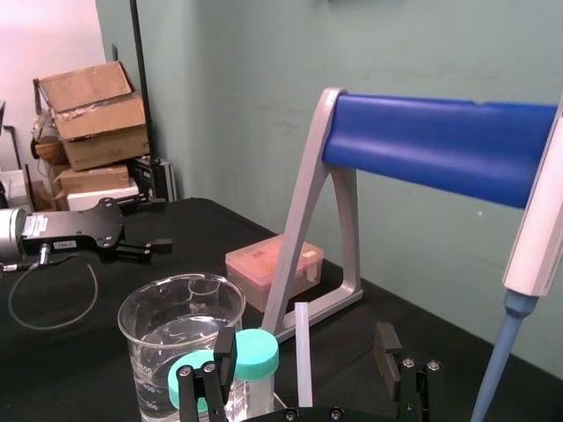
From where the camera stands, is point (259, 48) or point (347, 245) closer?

The closer one is point (347, 245).

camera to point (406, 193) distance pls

That's 74.7 centimeters.

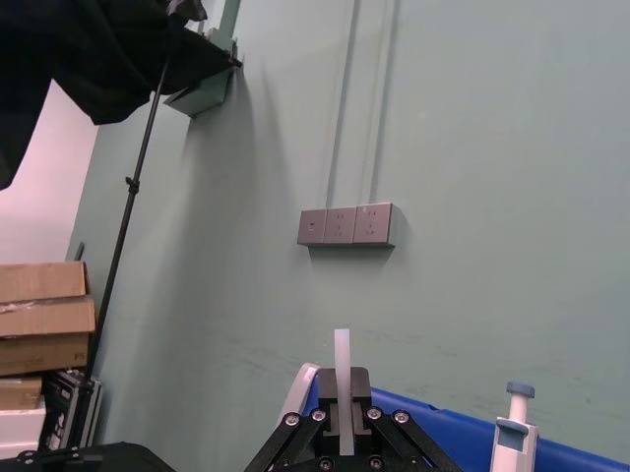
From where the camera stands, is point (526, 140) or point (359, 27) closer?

The closer one is point (526, 140).

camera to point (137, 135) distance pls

That's 200.9 centimeters.

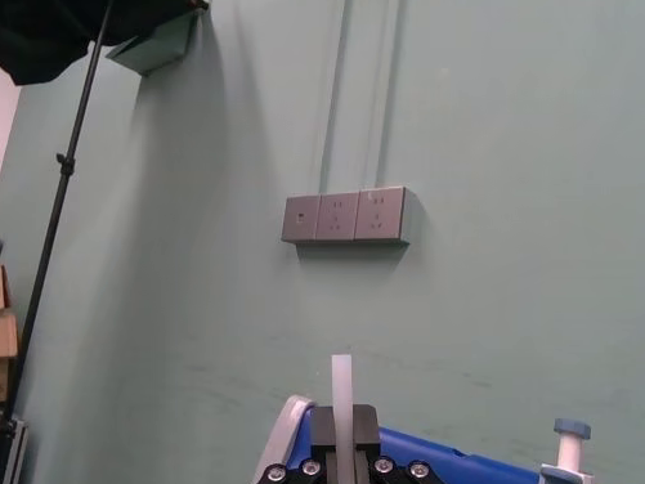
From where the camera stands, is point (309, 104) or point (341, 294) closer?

The closer one is point (341, 294).

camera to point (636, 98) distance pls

That's 65.8 centimeters.

